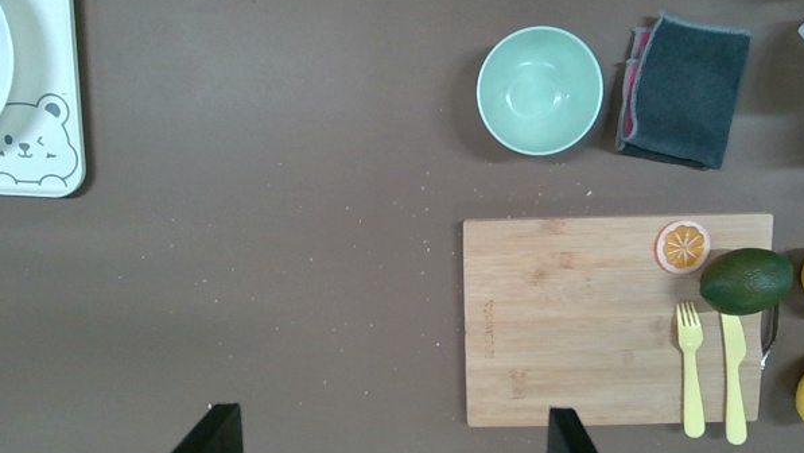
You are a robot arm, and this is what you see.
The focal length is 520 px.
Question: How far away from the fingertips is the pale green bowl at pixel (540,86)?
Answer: I'd put it at 43.5 centimetres.

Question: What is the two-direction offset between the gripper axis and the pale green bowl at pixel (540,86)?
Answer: It's 12.3 centimetres to the right and 16.1 centimetres up in the gripper's frame.

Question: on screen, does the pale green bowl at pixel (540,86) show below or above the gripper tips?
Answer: The pale green bowl at pixel (540,86) appears above the gripper tips in the image.

